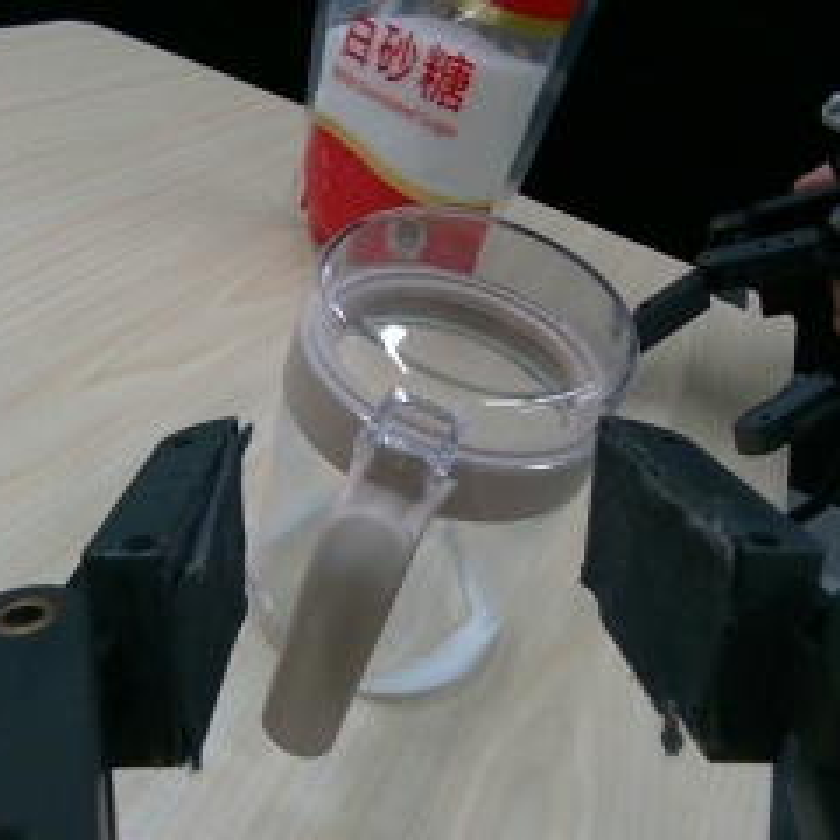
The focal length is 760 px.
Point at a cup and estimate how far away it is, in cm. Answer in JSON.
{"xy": [467, 341], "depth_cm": 19.5}
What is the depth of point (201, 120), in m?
0.503
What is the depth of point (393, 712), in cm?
20.9
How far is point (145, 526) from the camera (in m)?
0.076
